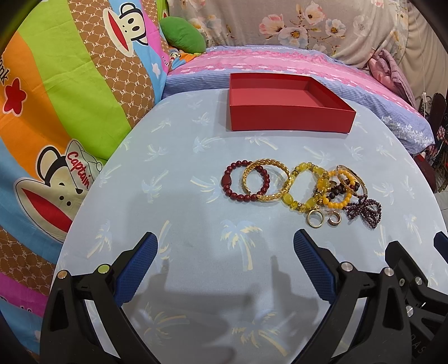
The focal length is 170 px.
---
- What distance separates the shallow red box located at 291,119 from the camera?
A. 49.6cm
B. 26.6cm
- B
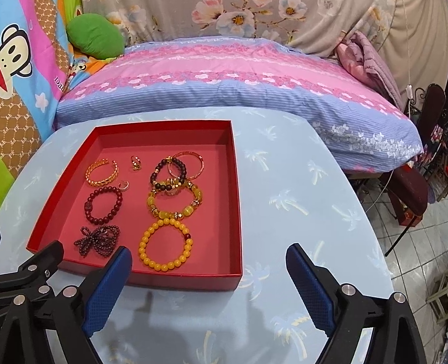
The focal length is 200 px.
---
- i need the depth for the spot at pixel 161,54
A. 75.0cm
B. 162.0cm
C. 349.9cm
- A
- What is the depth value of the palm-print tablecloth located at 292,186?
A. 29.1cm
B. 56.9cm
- A
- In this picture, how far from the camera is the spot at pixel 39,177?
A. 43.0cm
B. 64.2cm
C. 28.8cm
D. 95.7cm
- C
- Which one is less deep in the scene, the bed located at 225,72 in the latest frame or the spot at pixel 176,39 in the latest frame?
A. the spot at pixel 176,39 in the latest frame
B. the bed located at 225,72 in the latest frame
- B
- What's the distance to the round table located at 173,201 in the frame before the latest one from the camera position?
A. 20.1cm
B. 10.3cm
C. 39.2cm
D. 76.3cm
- A
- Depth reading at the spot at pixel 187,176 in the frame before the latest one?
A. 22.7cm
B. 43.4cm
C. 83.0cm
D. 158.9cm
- A
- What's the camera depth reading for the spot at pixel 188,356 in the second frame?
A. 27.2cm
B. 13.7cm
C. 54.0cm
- B
